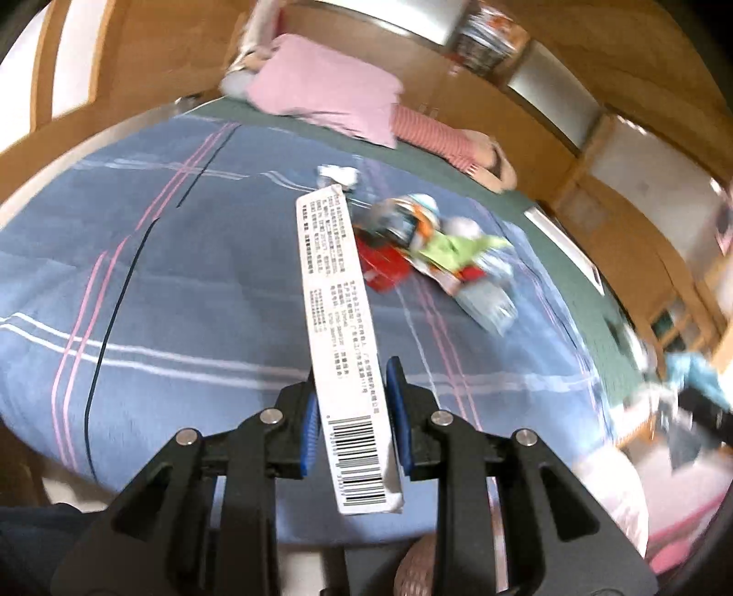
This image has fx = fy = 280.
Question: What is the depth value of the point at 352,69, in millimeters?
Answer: 759 mm

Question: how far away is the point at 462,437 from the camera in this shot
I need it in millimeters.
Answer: 67 mm

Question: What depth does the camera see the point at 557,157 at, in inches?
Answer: 50.7 in

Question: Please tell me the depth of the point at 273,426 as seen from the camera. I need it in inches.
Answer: 2.8 in

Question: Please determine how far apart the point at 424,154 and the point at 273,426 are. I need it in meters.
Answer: 1.072 m

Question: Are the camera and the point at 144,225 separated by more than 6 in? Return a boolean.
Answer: true

